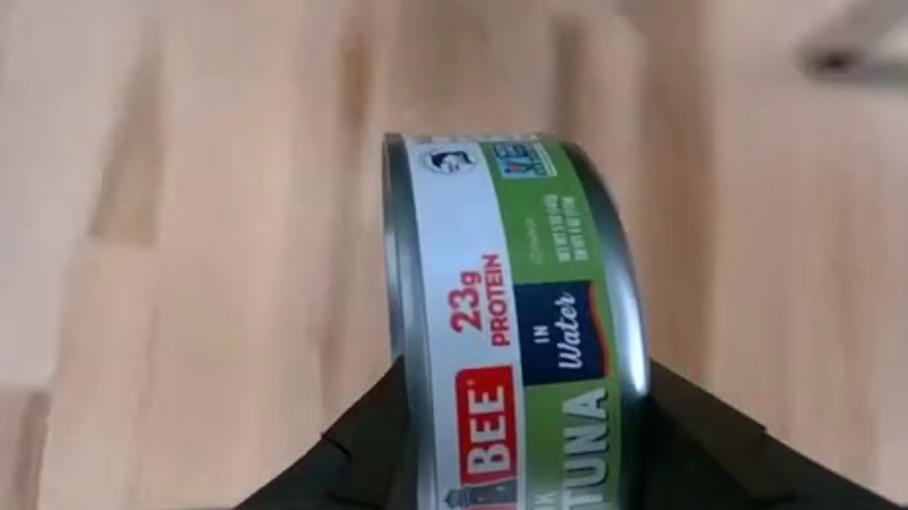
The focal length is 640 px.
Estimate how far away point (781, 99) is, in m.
0.329
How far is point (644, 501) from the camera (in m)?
0.089
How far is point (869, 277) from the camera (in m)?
0.323
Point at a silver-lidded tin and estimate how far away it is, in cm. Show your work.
Pixel: (508, 263)
Edges: (407, 368), (644, 338)
Size in pixels = sqrt((644 - 407)^2 + (368 - 338)^2) = 239 px
Real size: about 3.4 cm
Depth = focal length * real size / size in pixels = 640 * 3.4 / 239 = 9.1 cm
